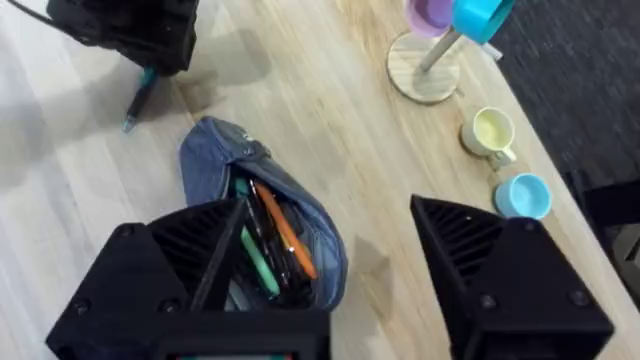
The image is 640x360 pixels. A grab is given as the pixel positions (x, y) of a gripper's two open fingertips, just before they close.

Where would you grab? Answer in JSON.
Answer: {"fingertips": [[473, 107], [483, 172]]}

